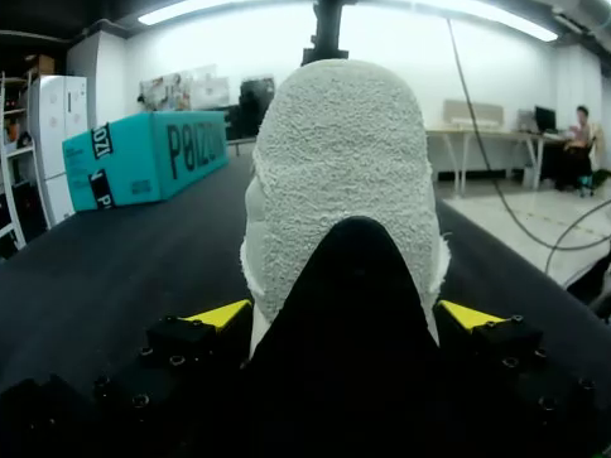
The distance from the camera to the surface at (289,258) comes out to four inches.
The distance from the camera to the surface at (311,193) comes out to three inches.
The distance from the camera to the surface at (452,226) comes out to nine inches.
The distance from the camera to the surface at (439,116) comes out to one hundred thirteen inches.
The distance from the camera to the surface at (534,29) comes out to seventy-six inches.
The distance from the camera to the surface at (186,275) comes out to eight inches.
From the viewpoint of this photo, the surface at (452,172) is one hundred twenty-four inches away.
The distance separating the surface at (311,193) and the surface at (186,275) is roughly six inches.
